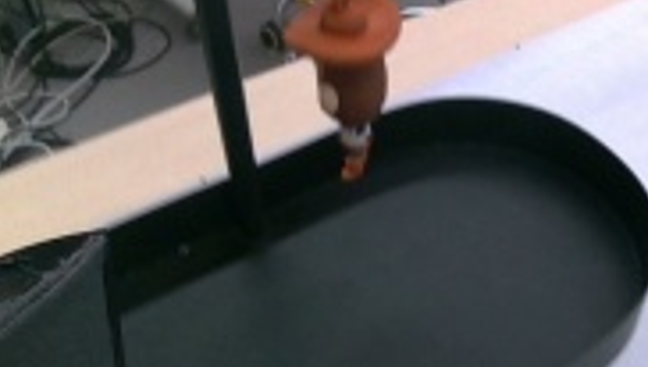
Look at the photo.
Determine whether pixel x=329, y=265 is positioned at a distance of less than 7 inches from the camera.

No.

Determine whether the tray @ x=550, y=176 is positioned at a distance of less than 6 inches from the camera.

No.

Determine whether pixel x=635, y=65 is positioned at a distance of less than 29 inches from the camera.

Yes.

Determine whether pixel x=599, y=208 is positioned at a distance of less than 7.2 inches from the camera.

No.

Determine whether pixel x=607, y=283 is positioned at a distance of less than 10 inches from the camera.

No.

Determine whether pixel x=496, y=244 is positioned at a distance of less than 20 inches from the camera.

Yes.

